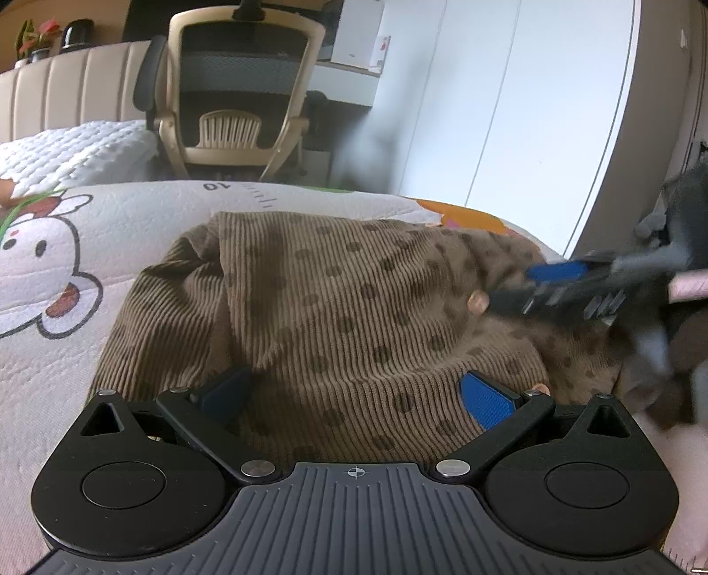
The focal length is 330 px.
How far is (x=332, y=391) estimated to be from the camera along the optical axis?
0.135 m

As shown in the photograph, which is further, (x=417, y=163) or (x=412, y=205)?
(x=417, y=163)

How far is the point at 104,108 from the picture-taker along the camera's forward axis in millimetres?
831

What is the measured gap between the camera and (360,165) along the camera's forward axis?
1.595m

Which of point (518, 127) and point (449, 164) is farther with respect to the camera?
point (449, 164)

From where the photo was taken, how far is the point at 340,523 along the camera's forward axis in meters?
0.047

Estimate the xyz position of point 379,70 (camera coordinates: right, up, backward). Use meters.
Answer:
(0.097, 1.107, -1.343)

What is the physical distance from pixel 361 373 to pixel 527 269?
17.6 cm

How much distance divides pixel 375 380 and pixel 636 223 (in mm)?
1124

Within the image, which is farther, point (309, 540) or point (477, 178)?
point (477, 178)

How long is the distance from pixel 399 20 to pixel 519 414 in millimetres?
1696

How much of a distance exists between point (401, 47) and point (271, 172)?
88.2cm

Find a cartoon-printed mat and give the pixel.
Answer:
(49, 274)

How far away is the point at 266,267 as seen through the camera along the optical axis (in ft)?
0.582

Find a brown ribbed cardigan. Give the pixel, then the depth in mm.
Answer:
(345, 310), 168 mm

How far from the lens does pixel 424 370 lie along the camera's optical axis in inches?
5.71

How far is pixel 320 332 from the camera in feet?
0.519

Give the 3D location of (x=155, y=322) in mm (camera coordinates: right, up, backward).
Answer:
(-106, -13, -148)

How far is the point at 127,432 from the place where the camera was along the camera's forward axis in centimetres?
6.2

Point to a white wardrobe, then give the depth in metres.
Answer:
[508,111], 0.769 metres
